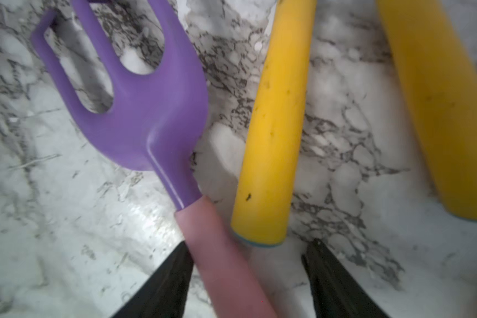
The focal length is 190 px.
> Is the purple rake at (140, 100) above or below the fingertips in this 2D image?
above
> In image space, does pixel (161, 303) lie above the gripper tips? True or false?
false
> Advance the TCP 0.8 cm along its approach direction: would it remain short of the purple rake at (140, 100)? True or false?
true
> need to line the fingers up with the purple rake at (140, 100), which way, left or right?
left
